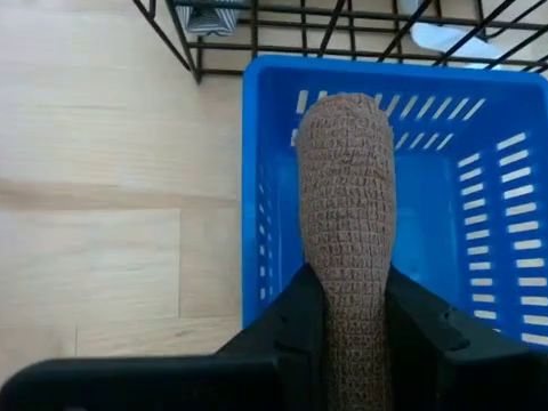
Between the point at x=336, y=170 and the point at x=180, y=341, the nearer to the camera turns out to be the point at x=336, y=170.
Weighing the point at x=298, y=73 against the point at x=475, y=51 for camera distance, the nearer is the point at x=298, y=73.
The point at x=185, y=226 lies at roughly 0.172m from the camera.
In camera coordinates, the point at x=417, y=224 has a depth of 0.173m.
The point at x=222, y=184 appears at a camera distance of 0.176m.
